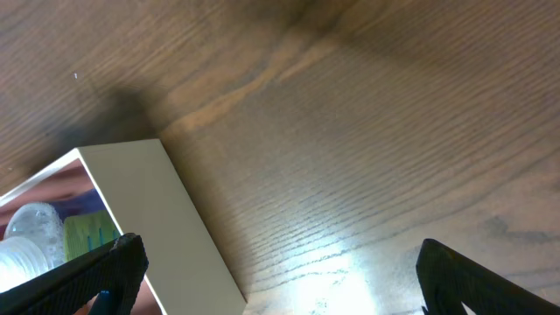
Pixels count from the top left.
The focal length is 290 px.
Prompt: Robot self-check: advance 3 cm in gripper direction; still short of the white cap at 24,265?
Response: yes

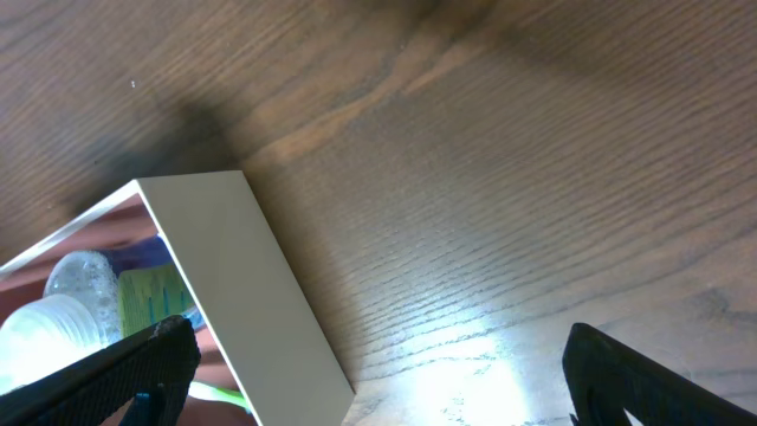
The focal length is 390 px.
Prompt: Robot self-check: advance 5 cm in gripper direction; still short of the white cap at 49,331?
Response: yes

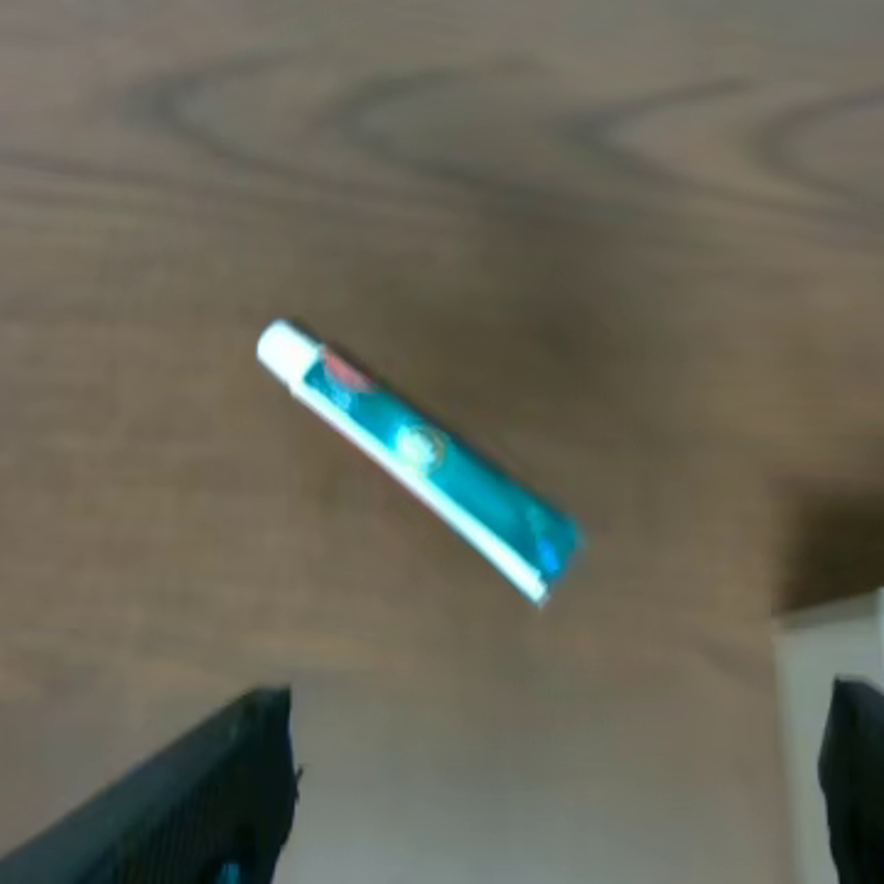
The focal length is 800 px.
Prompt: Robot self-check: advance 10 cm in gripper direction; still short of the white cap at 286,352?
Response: yes

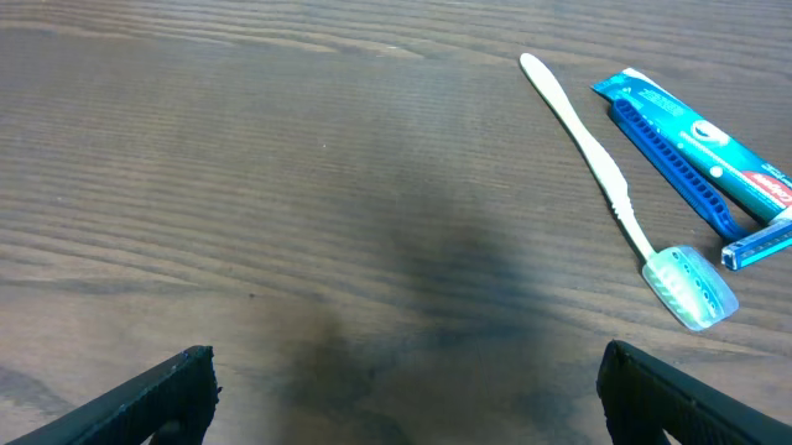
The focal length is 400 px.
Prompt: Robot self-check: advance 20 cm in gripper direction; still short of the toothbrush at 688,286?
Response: no

